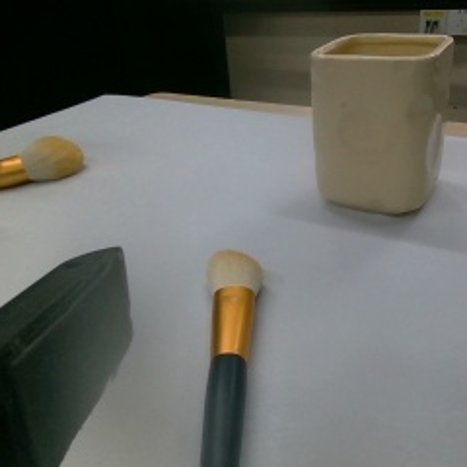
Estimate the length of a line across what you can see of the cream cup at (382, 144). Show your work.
Real size ≈ 13.5 cm
Endpoints: (382, 34), (382, 213)
Size in the image = 213 - 34 = 179 px
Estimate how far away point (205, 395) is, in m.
0.180
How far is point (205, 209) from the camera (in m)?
0.333
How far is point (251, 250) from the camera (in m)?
0.282
